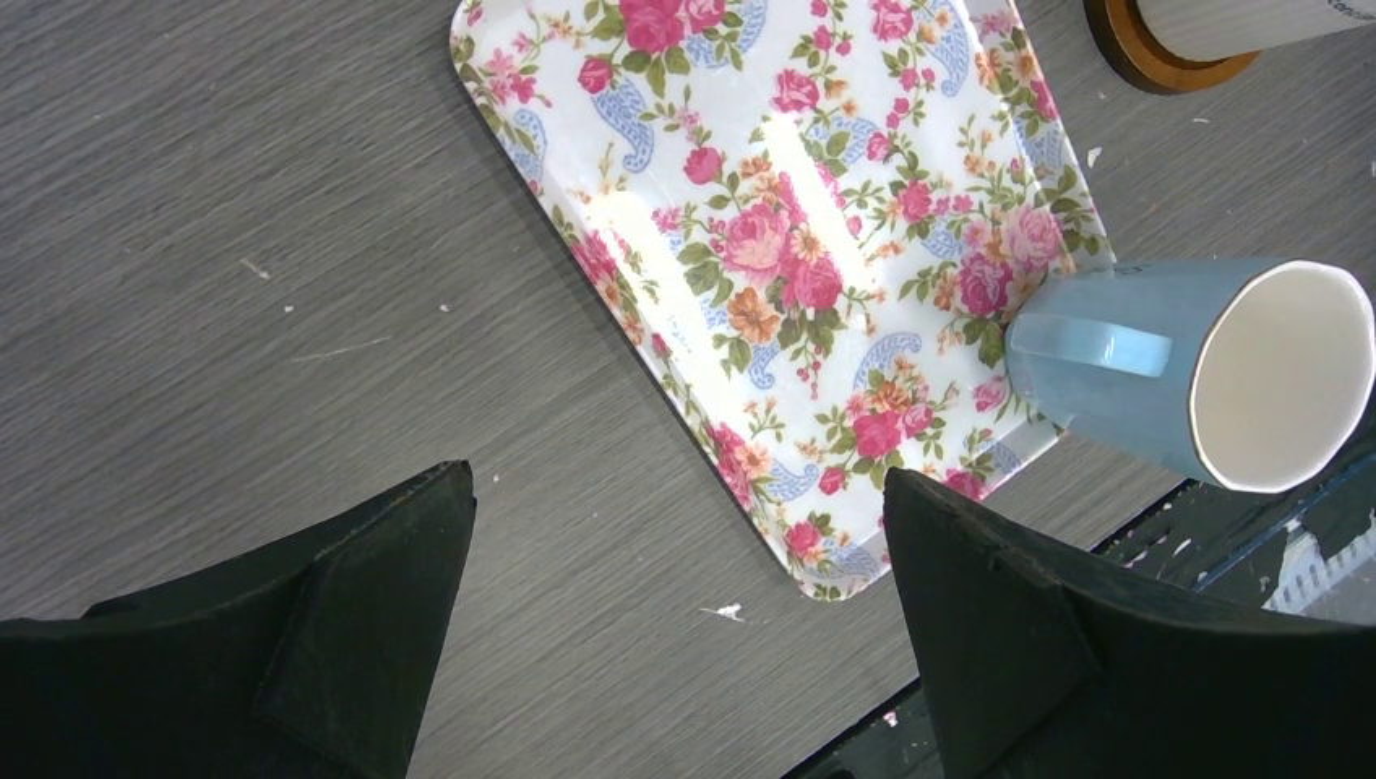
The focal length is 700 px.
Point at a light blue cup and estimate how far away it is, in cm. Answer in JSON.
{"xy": [1191, 361], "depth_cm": 22.9}
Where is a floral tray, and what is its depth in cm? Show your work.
Location: (795, 161)
Edge pixels: (620, 323), (1031, 49)
Size in the image = √((1031 - 620)² + (323 - 49)²) = 494 px
Real size ≈ 21.3 cm
Distance = focal length · real size / size in the image = 700 · 21.3 / 494 = 30.2 cm
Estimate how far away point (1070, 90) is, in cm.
32.5
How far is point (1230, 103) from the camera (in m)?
0.348
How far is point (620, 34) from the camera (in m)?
0.268
